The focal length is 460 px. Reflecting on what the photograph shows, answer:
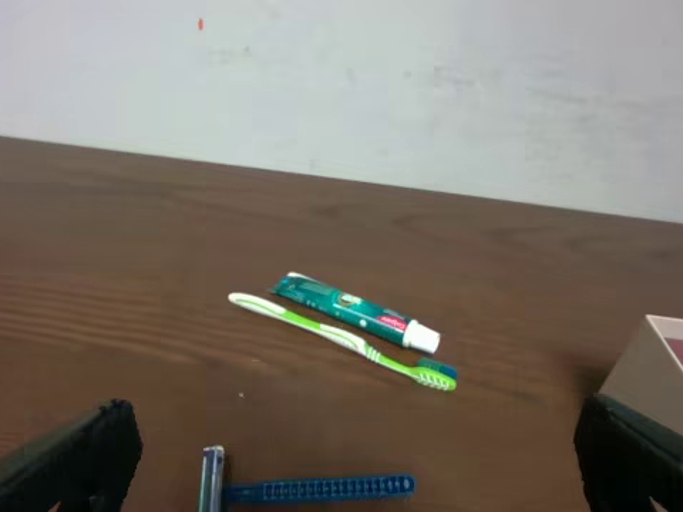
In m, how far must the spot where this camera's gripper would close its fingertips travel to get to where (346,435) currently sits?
0.20

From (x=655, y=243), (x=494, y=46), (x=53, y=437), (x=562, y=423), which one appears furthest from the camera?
(x=655, y=243)

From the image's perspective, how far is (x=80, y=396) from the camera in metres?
0.29

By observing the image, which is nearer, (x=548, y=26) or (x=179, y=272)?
(x=179, y=272)

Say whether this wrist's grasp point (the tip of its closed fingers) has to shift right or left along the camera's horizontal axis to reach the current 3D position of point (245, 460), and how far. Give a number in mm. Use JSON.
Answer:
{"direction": "left", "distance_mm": 55}

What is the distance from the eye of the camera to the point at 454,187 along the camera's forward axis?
2.009 ft

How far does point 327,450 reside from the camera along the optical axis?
272mm

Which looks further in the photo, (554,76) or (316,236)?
(554,76)

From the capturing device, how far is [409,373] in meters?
0.32

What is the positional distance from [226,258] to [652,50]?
517 mm

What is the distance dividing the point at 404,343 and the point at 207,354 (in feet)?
0.47

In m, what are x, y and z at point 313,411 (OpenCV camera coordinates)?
(-0.018, 0.100, 0.295)

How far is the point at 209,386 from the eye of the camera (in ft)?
0.99

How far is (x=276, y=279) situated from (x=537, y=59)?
39.0 centimetres

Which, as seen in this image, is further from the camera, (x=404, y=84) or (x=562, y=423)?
(x=404, y=84)

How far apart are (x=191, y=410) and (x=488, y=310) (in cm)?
25.8

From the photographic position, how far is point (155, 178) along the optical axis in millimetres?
560

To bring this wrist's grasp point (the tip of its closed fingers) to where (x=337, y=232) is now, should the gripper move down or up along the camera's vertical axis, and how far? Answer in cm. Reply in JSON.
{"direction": "up", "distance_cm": 5.9}

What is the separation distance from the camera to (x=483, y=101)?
553 millimetres

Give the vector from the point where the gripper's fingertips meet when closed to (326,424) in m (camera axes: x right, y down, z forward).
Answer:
(-0.009, 0.071, 0.193)

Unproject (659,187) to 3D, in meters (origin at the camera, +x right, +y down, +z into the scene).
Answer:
(0.413, -0.090, 0.591)

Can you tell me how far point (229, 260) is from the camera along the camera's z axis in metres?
0.43

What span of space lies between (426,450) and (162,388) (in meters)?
0.17

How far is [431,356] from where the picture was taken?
35.1 cm

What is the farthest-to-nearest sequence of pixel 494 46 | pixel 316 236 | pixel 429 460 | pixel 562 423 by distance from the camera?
pixel 494 46 → pixel 316 236 → pixel 562 423 → pixel 429 460

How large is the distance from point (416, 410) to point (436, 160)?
1.227 ft

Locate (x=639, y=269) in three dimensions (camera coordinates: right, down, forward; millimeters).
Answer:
(327, 15, 499)
